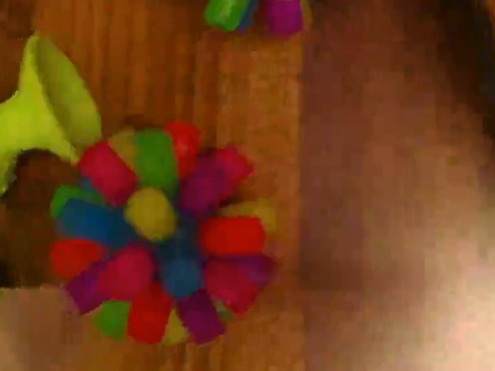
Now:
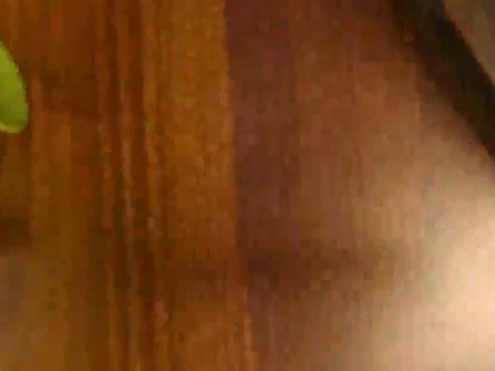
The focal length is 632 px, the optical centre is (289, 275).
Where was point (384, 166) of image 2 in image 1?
[444, 230]
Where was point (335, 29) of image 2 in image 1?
[406, 97]
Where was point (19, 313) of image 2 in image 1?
[77, 344]
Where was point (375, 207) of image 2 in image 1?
[432, 269]
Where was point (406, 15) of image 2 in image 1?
[475, 89]
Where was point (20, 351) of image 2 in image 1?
out of view
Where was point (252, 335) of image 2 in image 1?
out of view
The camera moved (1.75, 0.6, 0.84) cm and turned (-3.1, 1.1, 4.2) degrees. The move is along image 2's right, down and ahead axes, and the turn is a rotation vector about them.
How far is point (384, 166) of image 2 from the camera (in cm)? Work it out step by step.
Same point in image 1: (444, 230)
Lens distortion: small
Corrected for the turn = (444, 230) rotated by (3.1, -1.1, -4.2) degrees = (427, 185)
Shift in x = 427 - 384 = 43 px
Pixels from centre = 427 - 289 = 138 px
Depth = (focal length * move right - pixels from centre * move ahead) / shift = (632 * 1.75 - 138 * 0.84) / 43 = (1106 - 115.92) / 43 = 990.08 / 43 = 23.0 cm
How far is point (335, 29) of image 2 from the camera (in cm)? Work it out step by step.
Same point in image 1: (406, 97)
Lens distortion: small
Corrected for the turn = (406, 97) rotated by (3.1, -1.1, -4.2) degrees = (381, 52)
Shift in x = 381 - 335 = 46 px
Pixels from centre = 381 - 289 = 92 px
Depth = (focal length * move right - pixels from centre * move ahead) / shift = (632 * 1.75 - 92 * 0.84) / 46 = (1106 - 77.28) / 46 = 1028.72 / 46 = 22.4 cm
